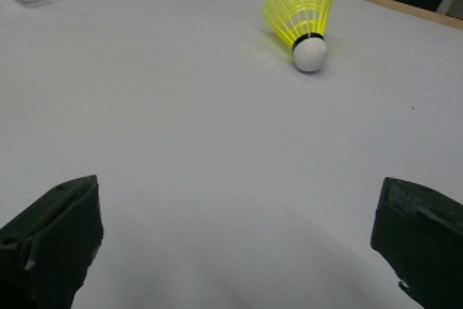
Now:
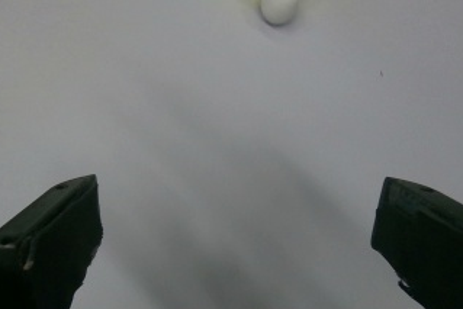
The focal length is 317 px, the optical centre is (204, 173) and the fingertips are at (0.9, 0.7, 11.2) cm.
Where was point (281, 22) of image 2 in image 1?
[313, 70]
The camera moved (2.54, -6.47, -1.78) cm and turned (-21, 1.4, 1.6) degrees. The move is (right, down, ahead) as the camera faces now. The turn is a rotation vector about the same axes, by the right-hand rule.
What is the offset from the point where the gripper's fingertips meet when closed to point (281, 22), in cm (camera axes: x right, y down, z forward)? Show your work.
In image 1: (313, 70)
Lens distortion: small
Without the rotation = (313, 70) rotated by (21, -1.4, -1.6) degrees = (322, -86)
Shift in y = -86 - 22 = -108 px
Pixels from centre = -86 - 173 = -259 px
Depth = (focal length * move down - pixels from centre * move ahead) / shift = (317 * (-6.47) - (-259) * (-1.78)) / (-108) = (-2050.99 - 461.02) / (-108) = -2512.01 / (-108) = 23.3 cm
Right of the camera ~ 5.7 cm
Down from the camera ~ -11.2 cm
From the fingertips = (right, down, depth) - fingertips = (5.7, -11.2, 23.3) - (0.9, 0.7, 11.2) = (4.8, -11.9, 12.1) cm
If I closed now, would that point be between the fingertips? no
